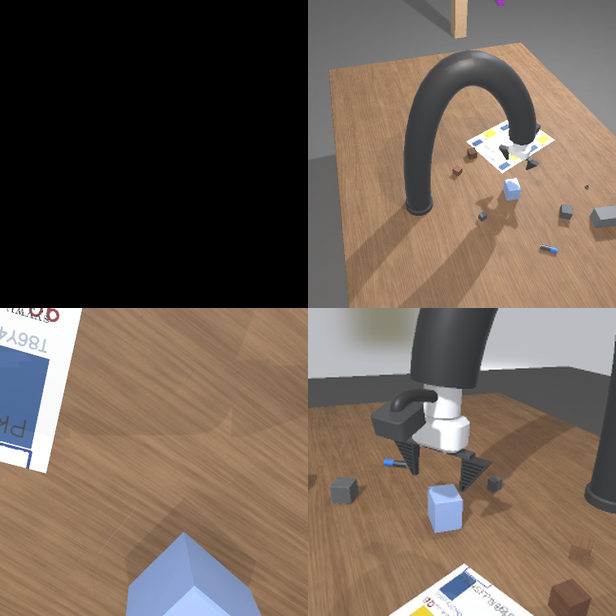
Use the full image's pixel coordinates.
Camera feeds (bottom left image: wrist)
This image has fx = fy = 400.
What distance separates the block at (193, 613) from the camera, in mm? roughly 158 millimeters
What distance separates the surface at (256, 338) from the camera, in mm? roughly 186 millimeters
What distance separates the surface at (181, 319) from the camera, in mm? roughly 184 millimeters
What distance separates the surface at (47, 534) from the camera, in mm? roughly 209 millimeters
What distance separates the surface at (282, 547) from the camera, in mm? roughly 212 millimeters
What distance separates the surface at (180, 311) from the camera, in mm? roughly 183 millimeters
